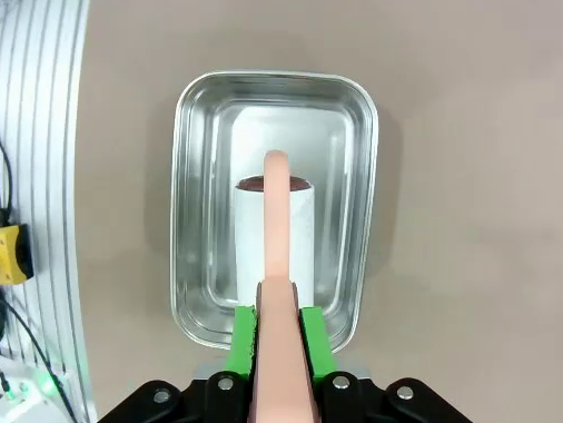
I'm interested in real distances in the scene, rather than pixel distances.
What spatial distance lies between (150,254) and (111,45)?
7.17 inches

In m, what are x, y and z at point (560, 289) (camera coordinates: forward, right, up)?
(0.290, 0.243, -0.066)

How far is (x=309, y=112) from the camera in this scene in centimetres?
29.3

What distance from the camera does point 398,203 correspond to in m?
0.298

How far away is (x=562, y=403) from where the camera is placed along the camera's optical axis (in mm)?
301

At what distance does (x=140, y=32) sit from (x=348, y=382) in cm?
30.9

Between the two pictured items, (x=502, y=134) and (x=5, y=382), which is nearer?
(x=502, y=134)

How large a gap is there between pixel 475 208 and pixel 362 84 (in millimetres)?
130

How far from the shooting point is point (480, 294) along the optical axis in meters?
0.299

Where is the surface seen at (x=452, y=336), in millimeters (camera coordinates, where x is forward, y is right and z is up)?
(306, 143, -103)

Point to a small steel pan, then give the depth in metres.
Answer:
(190, 227), 0.289 metres

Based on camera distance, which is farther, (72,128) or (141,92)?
(72,128)

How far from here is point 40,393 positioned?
517 millimetres

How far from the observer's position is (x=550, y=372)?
29.9 cm

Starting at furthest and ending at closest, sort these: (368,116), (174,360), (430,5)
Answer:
1. (174,360)
2. (430,5)
3. (368,116)

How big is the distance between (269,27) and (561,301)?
337mm

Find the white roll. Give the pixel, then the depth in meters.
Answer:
[245,238], 0.207 meters

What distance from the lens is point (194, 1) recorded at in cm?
29.3

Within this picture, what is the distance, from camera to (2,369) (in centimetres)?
52.5
